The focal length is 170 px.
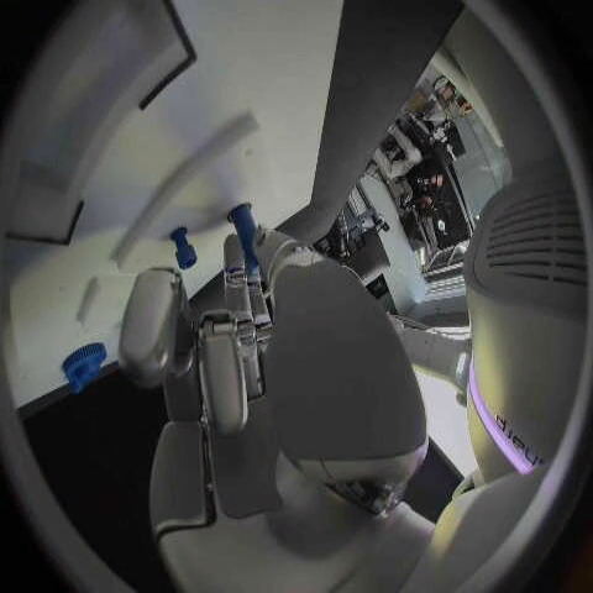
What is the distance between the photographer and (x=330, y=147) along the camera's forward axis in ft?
0.438

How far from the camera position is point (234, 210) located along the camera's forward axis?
11.9 cm

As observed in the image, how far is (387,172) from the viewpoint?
194.3 cm

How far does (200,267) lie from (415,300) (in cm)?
354.7

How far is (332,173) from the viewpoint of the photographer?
188mm

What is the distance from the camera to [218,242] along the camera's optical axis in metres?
0.151

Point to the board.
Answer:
(148, 137)

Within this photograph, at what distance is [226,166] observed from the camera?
0.081m

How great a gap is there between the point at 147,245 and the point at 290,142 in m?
0.113

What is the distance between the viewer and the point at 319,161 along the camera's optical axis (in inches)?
5.69

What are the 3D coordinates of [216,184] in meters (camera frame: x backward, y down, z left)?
(-0.087, -0.054, 0.047)

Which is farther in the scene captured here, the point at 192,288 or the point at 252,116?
the point at 192,288

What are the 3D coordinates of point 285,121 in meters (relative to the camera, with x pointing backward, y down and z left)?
(-0.081, -0.085, 0.004)

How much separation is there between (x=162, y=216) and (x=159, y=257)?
3.9cm

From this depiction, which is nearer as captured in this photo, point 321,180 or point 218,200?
point 218,200

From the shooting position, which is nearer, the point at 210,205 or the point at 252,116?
the point at 252,116

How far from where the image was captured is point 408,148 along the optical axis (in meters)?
1.466

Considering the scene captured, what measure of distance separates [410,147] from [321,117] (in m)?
2.397
